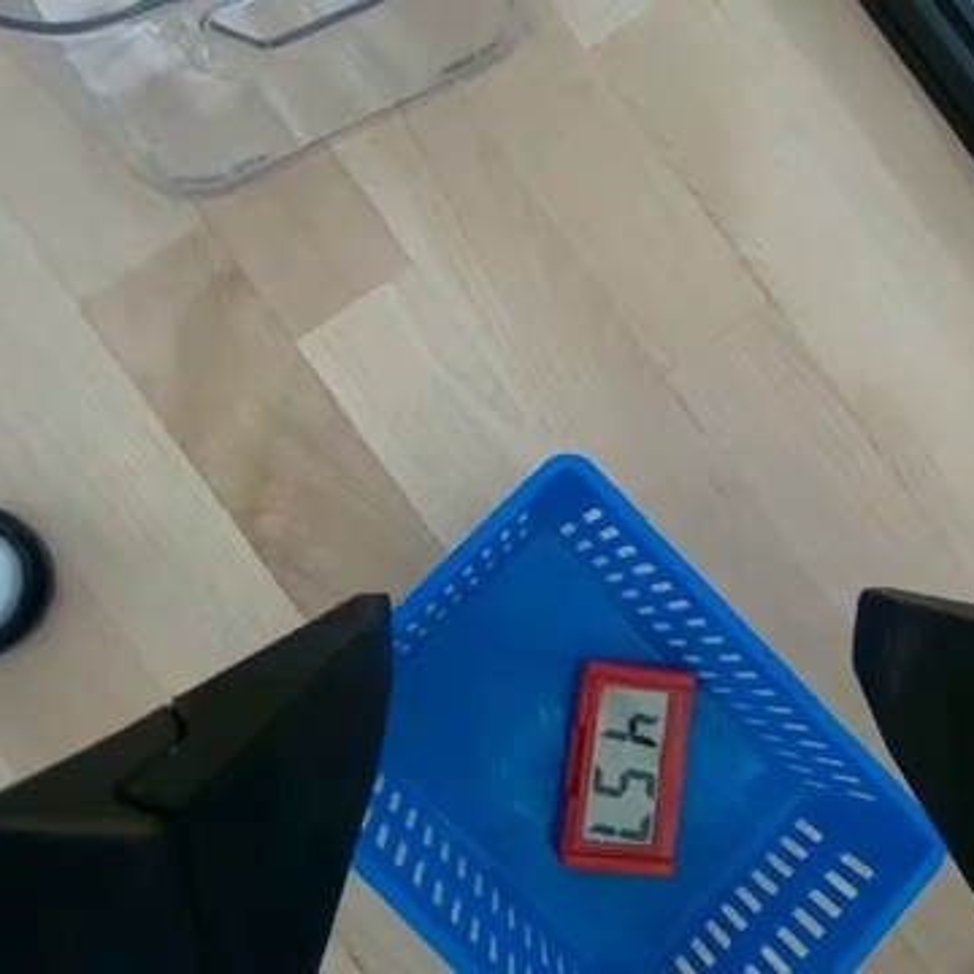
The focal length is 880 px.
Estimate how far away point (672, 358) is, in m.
0.300
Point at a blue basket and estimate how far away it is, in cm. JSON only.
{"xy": [566, 591], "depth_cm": 28.5}
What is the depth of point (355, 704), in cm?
9.1
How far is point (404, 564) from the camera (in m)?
0.280
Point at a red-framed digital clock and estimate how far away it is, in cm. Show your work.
Location: (631, 707)
Opposite edges: (613, 870), (638, 666)
Size in pixels = √((638 − 613)² + (870 − 666)²) = 206 px
Physical size ≈ 6.1 cm
Depth = focal length × physical size ÷ size in pixels = 880 × 6.1 ÷ 206 = 26.1 cm
